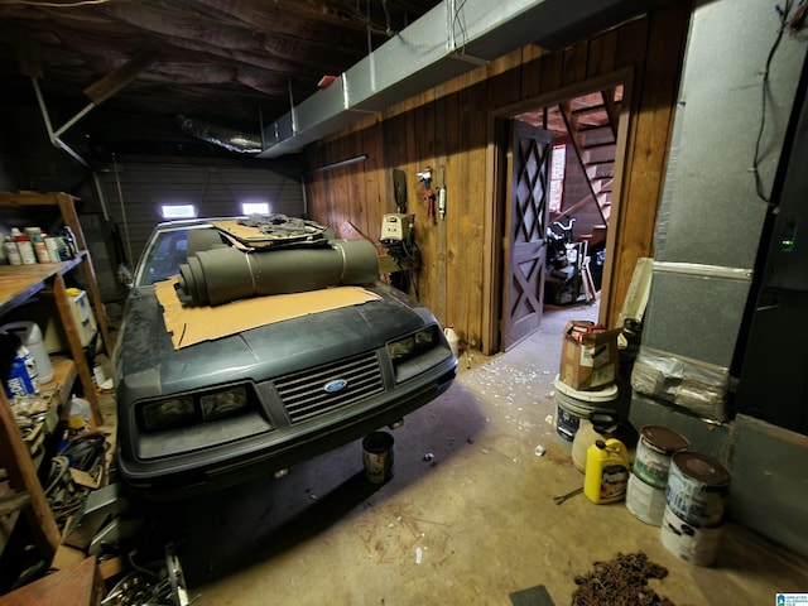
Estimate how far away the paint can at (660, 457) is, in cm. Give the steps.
Endpoints: (670, 429), (641, 480)
Physical size: about 28.9 cm
Size in the image = sqrt((670 - 641)^2 + (480 - 429)^2) = 59 px
Focal length: about 330 px
Depth = focal length * physical size / size in the image = 330 * 28.9 / 59 = 161.6 cm
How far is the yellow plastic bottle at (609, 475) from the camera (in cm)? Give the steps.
Endpoints: (608, 438), (608, 504)
Physical size: about 34.6 cm
Size in the image = 504 - 438 = 66 px
Depth = focal length * physical size / size in the image = 330 * 34.6 / 66 = 173.0 cm
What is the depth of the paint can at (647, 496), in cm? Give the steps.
Endpoints: (630, 473), (659, 525)
Physical size: about 29.5 cm
Size in the image = sqrt((659 - 630)^2 + (525 - 473)^2) = 60 px
Depth = focal length * physical size / size in the image = 330 * 29.5 / 60 = 162.2 cm
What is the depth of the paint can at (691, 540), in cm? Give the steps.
Endpoints: (660, 526), (720, 548)
Physical size: about 27.6 cm
Size in the image = sqrt((720 - 660)^2 + (548 - 526)^2) = 64 px
Depth = focal length * physical size / size in the image = 330 * 27.6 / 64 = 142.3 cm
